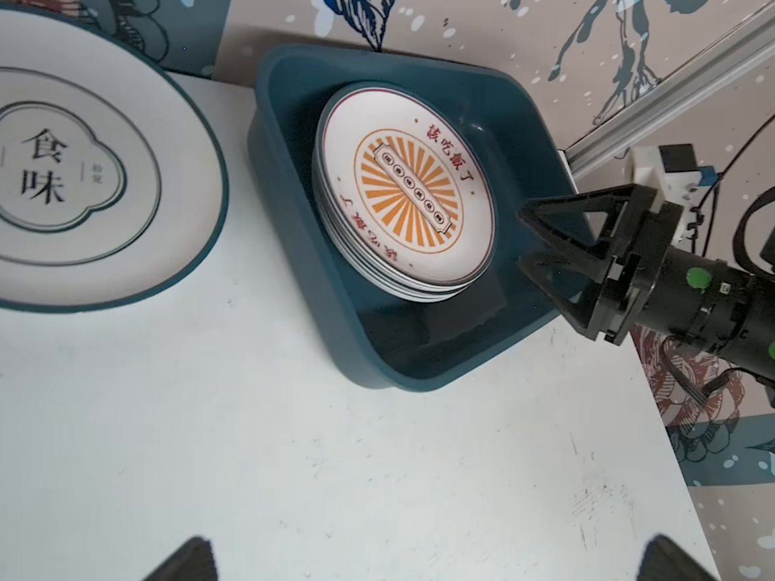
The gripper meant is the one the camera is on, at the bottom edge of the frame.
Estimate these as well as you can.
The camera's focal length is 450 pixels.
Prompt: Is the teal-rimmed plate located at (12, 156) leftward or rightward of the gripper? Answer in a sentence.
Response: With the gripper as reference, the teal-rimmed plate located at (12, 156) sits to the left.

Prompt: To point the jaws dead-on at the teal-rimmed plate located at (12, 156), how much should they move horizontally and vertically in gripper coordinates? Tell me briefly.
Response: You'd move 22.8 cm left and 4.5 cm up.

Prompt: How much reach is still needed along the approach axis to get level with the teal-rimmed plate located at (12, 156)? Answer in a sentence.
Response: Along the tool axis, the teal-rimmed plate located at (12, 156) sits beyond the tool tip by 19.9 cm.

